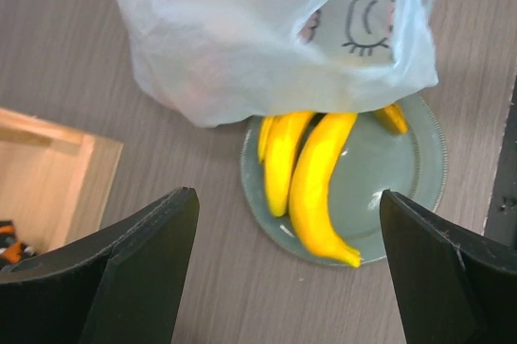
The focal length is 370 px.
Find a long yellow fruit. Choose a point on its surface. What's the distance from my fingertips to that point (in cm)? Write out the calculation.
Where the fingertips would meet: pixel (287, 196), depth ≈ 14.9 cm
Long yellow fruit: pixel (309, 196), depth ≈ 33.9 cm
Ahead = object depth - fingertip depth = 33.9 - 14.9 = 19.0 cm
Right of the fingertips ≈ 1.5 cm
Down from the fingertips ≈ 2.3 cm
Straight-line distance = √(ahead² + right² + down²) = √(19.0² + 1.5² + 2.3²) = 19.2 cm
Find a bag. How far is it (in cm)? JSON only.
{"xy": [324, 33], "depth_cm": 30.9}
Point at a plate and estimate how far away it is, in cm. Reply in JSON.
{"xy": [378, 161], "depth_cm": 40.2}
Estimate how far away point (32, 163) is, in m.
0.467
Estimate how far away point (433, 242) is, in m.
0.094
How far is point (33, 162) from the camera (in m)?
0.467
